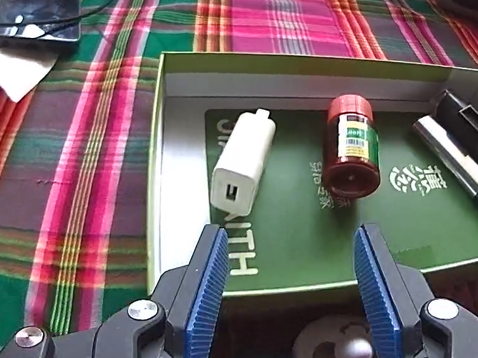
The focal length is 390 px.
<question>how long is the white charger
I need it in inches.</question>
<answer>My estimate is 2.0 inches.</answer>
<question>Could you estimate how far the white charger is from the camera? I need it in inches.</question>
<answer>I'd say 6.7 inches.</answer>
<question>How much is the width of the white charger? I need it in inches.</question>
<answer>Approximately 0.8 inches.</answer>
